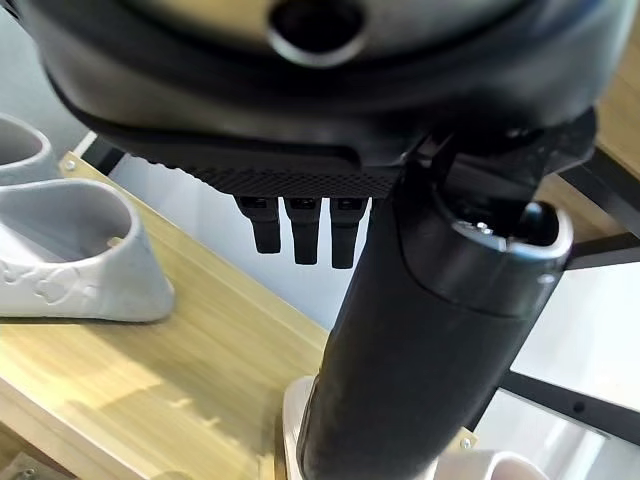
Q1. Under 10 cm from the camera, point 379,358?
A) No
B) Yes
A1. B)

Q2. Under 30 cm from the camera, point 152,278?
A) No
B) Yes
A2. B)

Q3. Under 30 cm from the camera, point 105,279?
A) No
B) Yes
A3. B)

Q4. Under 20 cm from the camera, point 163,307?
A) No
B) Yes
A4. A)

Q5. Under 3 cm from the camera, point 219,44?
A) Yes
B) No
A5. B)

Q6. Under 10 cm from the camera, point 208,362?
A) No
B) Yes
A6. A)

Q7. Report the depth value at point 327,413.
A) 1.0 cm
B) 2.1 cm
C) 8.7 cm
D) 4.3 cm
A7. C)

Q8. Please determine how far apart point 163,307 and point 208,362 are.
A) 5.8 cm
B) 3.1 cm
A8. A)

